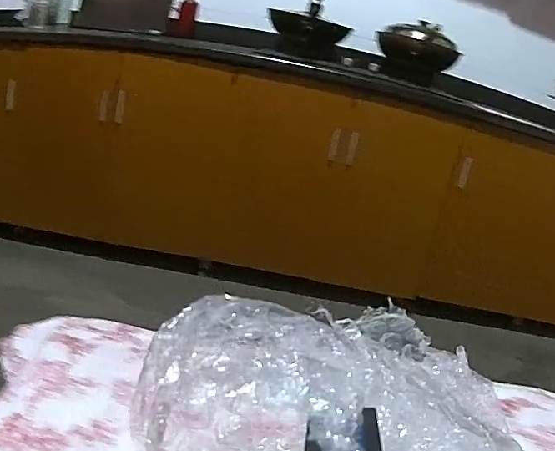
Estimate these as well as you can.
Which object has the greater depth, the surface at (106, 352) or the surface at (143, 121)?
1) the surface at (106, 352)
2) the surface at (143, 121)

2)

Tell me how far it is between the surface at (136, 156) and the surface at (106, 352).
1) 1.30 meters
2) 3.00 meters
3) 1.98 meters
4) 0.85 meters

1)

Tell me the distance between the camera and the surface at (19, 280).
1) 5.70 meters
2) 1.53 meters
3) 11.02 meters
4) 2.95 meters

2)

